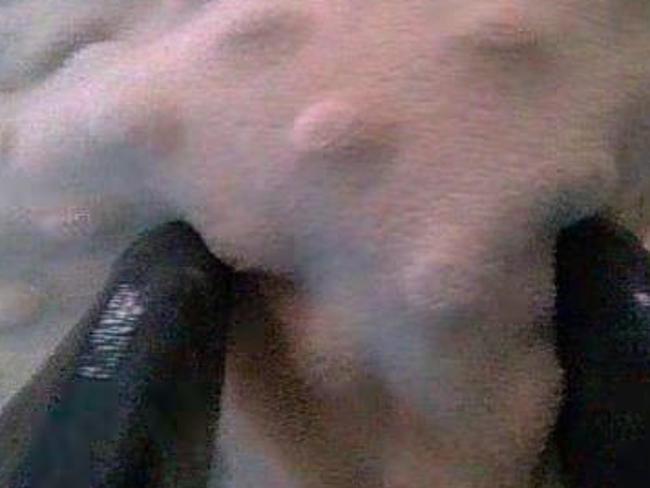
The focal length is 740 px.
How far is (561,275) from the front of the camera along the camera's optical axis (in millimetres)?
79

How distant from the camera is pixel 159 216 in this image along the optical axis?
89 mm

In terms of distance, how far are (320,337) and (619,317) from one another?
32 millimetres

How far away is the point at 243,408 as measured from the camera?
0.094 metres

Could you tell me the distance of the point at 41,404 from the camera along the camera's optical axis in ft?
0.214

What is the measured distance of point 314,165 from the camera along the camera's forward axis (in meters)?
0.076

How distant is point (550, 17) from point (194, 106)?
0.131 ft

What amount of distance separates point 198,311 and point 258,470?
31 mm

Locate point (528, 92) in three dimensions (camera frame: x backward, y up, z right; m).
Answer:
(-0.076, 0.016, 0.021)

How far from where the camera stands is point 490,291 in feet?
0.245

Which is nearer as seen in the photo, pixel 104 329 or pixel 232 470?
pixel 104 329

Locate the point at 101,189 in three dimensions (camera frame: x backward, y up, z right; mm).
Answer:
(-92, 7, -28)

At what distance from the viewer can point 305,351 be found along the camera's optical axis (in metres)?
0.086

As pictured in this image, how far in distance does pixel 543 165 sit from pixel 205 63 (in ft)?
0.127

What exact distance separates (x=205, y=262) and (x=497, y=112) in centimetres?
3.5

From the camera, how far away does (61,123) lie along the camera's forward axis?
0.094 meters

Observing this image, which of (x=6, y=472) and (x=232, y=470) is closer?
(x=6, y=472)

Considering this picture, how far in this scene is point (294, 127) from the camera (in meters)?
0.077

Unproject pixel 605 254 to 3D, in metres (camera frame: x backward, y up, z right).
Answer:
(-0.074, -0.001, 0.028)

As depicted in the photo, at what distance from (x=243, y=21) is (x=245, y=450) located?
5.3 cm

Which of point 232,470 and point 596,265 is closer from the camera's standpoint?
point 596,265
